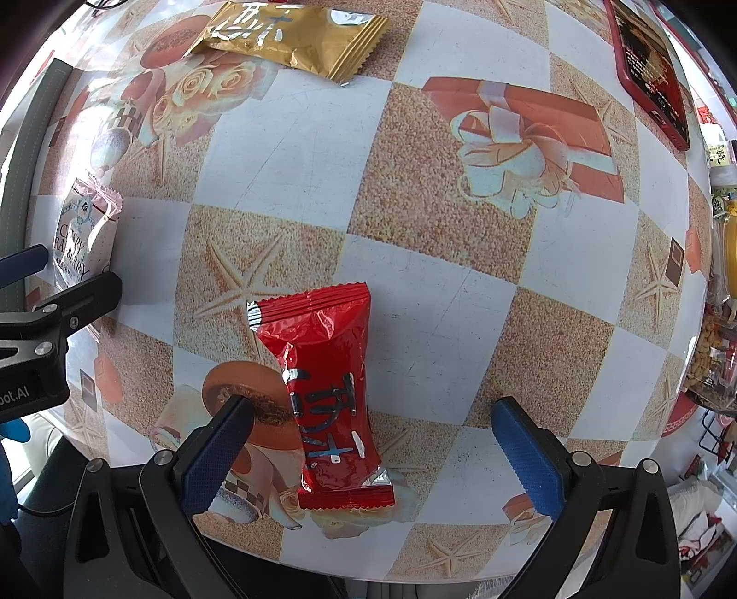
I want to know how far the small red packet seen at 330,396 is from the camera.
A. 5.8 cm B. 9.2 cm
B
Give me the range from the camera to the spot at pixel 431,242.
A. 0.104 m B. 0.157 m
A
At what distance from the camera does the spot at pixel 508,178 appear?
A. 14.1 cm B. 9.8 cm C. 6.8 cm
B
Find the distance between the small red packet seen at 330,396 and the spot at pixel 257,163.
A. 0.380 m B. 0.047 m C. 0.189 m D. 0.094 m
D
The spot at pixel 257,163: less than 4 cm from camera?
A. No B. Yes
A
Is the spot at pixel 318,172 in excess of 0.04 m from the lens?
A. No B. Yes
B
